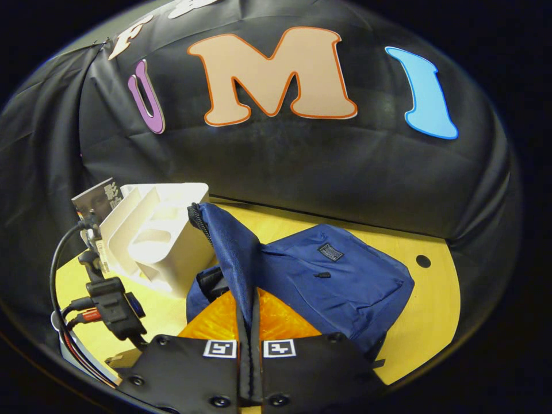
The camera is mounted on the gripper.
depth of point <311, 192> - 0.519 m
point <107, 228> depth from viewpoint - 0.304 m
straight-line distance point <288, 104> to point <169, 250> - 0.410 m
range point <359, 222> to point <311, 192> - 0.194 m
range offset point <165, 92> behind point <169, 250> - 0.118 m
point <288, 104> depth (from camera) - 0.355 m
